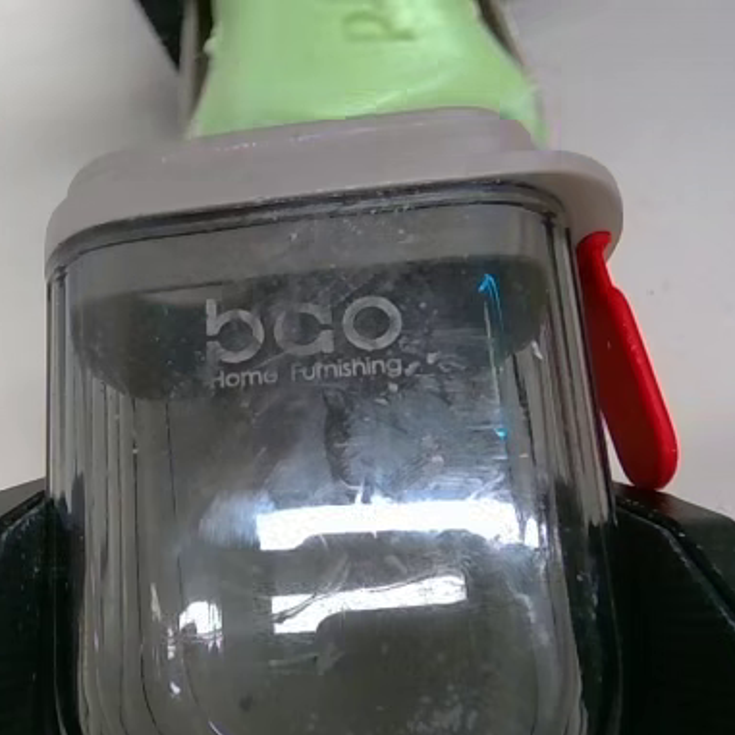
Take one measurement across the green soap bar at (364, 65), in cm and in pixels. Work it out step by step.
Real size ≈ 4.2 cm
Opposite edges: (210, 63), (518, 68)
Apparent size = √((518 − 210)² + (68 − 63)²) = 308 px
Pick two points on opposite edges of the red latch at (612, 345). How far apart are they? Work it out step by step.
Real size ≈ 3.0 cm
Opposite edges: (579, 243), (659, 487)
Apparent size = √((659 − 579)² + (487 − 243)²) = 257 px
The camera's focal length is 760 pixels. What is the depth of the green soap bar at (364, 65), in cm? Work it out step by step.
Depth = focal length × real size ÷ apparent size = 760 × 4.2 ÷ 308 = 10.4 cm
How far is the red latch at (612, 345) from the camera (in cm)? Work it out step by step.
Depth = focal length × real size ÷ apparent size = 760 × 3.0 ÷ 257 = 8.9 cm
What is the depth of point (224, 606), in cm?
7.9
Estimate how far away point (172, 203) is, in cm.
8.6
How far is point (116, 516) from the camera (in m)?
0.08
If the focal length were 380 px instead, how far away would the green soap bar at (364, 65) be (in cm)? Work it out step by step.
Depth = focal length × real size ÷ apparent size = 380 × 4.2 ÷ 308 = 5.2 cm
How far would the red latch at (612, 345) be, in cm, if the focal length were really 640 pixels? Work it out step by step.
Depth = focal length × real size ÷ apparent size = 640 × 3.0 ÷ 257 = 7.5 cm
